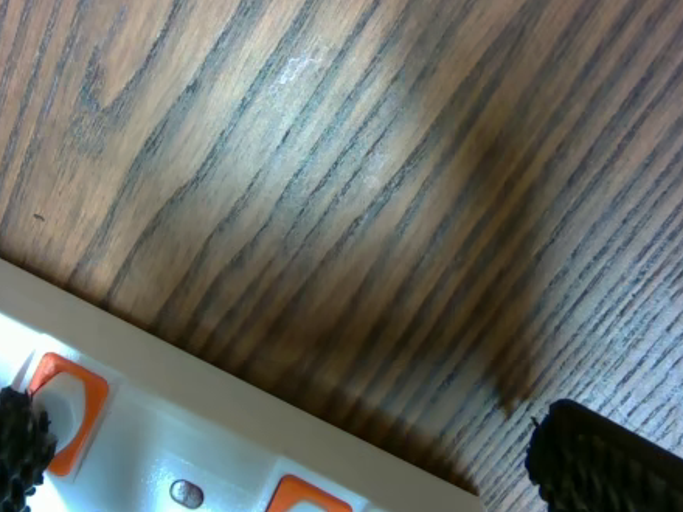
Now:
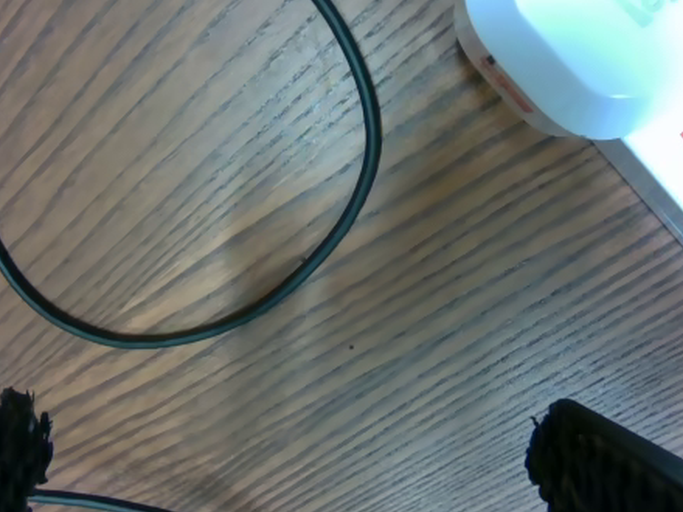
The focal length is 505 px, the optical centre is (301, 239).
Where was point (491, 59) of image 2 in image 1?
out of view
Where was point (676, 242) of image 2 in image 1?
out of view
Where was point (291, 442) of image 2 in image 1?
out of view
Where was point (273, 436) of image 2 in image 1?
out of view
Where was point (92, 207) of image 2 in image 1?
out of view
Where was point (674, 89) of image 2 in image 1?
out of view
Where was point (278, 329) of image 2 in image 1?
out of view
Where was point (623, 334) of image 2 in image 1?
out of view
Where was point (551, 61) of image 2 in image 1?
out of view
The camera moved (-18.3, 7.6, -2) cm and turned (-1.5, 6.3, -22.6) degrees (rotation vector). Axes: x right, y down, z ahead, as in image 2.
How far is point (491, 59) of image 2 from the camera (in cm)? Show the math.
In image 1: out of view, so can't triangulate
Depth ≈ 10.8 cm
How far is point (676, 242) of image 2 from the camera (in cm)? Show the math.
In image 1: out of view, so can't triangulate
Depth ≈ 15.3 cm
